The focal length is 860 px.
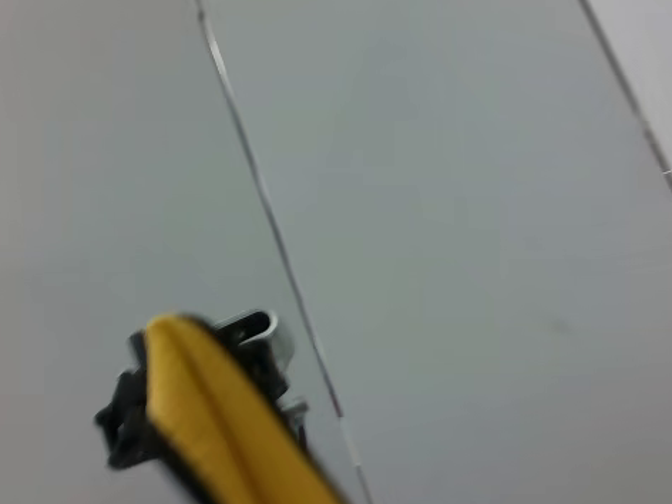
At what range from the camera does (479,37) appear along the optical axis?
951 millimetres

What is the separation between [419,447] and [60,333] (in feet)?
1.148

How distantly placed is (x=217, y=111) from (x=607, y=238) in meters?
0.419

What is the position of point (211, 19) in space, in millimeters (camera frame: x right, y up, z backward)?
(-134, 249, -937)

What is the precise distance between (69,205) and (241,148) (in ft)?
0.588

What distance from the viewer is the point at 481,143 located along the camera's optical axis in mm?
910

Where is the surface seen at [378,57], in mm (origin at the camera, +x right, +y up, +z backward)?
(45, 208, -935)

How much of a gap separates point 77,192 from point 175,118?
126 millimetres

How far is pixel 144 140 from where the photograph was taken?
2.879 feet

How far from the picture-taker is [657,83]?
0.904 metres

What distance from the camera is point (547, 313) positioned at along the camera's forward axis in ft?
2.792

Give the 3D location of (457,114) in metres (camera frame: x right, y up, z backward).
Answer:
(0.128, 0.145, -0.919)

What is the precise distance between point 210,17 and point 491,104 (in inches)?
12.42

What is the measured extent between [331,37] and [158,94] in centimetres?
19.5

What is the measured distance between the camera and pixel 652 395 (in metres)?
0.829

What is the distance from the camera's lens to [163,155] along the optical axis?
0.874m

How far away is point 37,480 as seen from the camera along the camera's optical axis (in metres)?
0.752

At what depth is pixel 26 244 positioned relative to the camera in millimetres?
825
